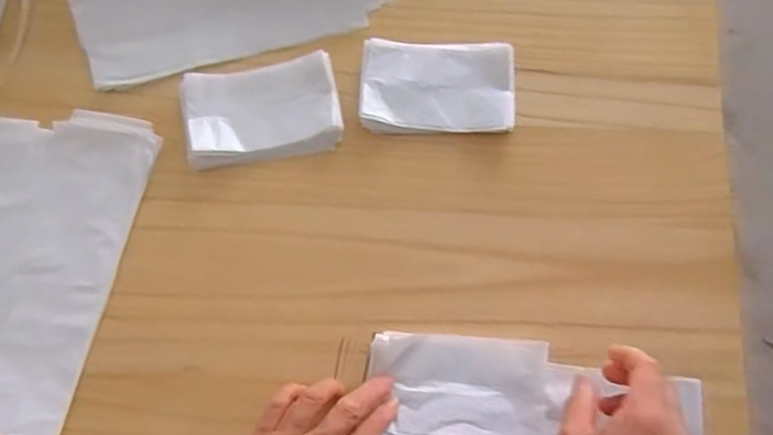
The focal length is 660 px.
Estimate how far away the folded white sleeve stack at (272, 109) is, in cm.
56.2
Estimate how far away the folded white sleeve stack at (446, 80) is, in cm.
56.9
